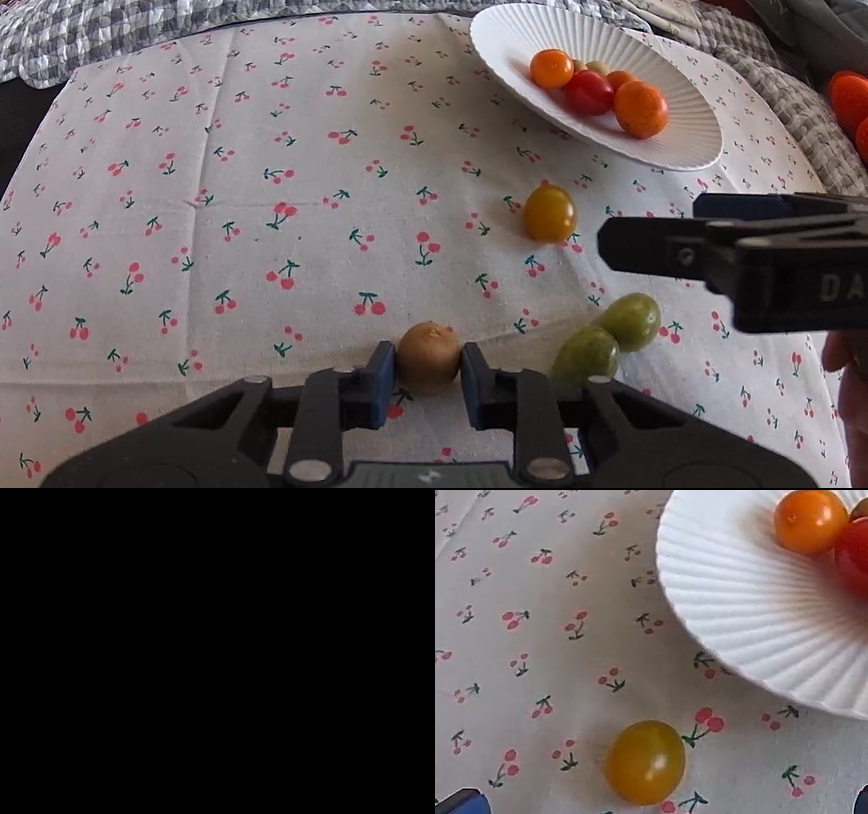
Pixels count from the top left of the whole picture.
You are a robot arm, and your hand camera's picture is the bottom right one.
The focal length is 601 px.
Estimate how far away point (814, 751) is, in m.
0.222
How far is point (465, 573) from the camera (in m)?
0.351
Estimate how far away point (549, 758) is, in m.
0.247
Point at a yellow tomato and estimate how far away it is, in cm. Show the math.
Position in the image: (644, 763)
Edge pixels: (644, 720), (644, 806)
Span in pixels = 806 - 720 = 86 px
True span: about 3.2 cm
Depth = focal length * true span / span in pixels = 601 * 3.2 / 86 = 22.4 cm
